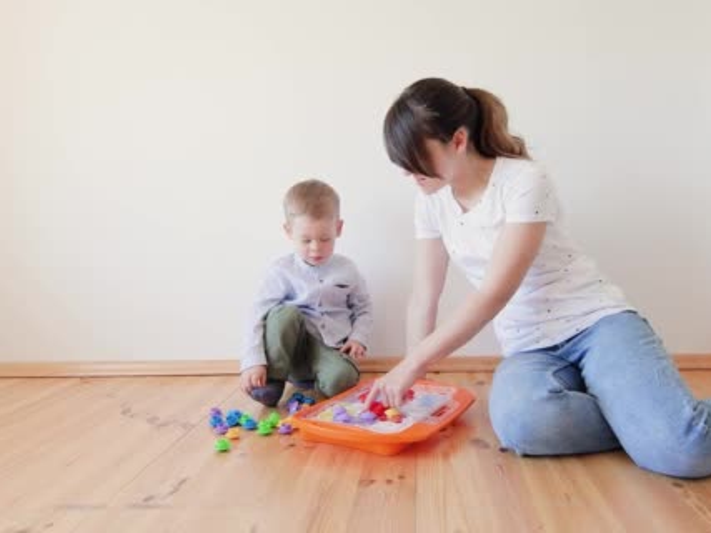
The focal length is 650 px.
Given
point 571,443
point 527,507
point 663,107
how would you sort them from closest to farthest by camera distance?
1. point 527,507
2. point 571,443
3. point 663,107

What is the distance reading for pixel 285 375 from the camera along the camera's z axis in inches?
55.5

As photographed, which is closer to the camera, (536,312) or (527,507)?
(527,507)

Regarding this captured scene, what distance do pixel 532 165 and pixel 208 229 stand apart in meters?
0.87

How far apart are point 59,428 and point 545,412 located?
0.90 m

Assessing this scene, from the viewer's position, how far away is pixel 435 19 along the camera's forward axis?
5.07ft

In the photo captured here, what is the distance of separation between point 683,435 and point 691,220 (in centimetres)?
82

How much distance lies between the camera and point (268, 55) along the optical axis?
160cm

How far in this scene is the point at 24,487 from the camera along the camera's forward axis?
0.98 meters

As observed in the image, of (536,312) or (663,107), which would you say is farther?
(663,107)

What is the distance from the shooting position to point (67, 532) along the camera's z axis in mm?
829

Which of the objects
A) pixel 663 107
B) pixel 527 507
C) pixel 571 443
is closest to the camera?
pixel 527 507

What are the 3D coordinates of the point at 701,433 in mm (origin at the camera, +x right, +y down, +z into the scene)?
(482, 233, 865)

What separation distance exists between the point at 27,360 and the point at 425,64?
1.24 metres

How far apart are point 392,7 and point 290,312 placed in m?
0.77

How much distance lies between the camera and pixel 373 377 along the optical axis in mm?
1592

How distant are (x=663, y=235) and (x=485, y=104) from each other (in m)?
0.72

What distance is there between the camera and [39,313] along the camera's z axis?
1.72 meters

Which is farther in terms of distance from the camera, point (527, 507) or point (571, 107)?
point (571, 107)

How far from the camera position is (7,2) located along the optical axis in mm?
1658

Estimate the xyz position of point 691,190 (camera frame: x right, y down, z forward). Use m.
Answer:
(0.82, -0.18, 1.52)

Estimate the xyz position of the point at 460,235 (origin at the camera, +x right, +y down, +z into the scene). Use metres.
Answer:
(0.19, -0.06, 1.19)

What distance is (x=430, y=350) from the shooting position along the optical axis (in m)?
1.01
